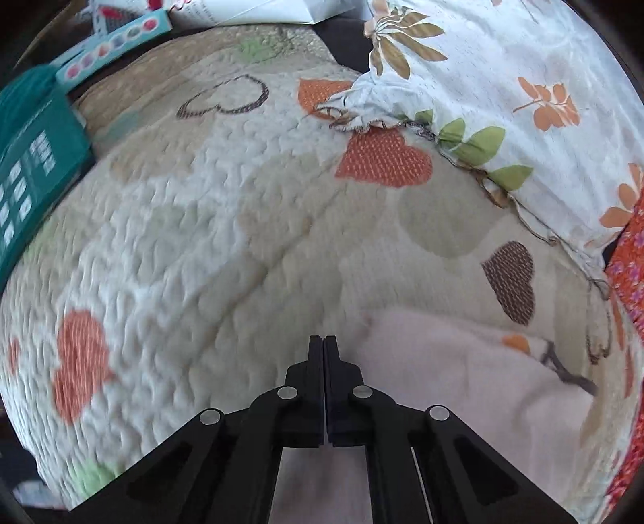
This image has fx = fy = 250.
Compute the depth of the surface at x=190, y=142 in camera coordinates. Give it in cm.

Approximately 19.1 cm.

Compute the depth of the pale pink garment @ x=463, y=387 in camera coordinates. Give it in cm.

Approximately 12.6 cm.

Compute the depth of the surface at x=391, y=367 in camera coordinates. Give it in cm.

Approximately 13.3 cm.

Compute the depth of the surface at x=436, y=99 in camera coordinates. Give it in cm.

Approximately 18.2 cm.

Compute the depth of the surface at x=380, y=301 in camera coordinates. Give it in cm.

Approximately 15.7 cm.

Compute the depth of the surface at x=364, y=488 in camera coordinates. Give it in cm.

Approximately 10.4 cm.

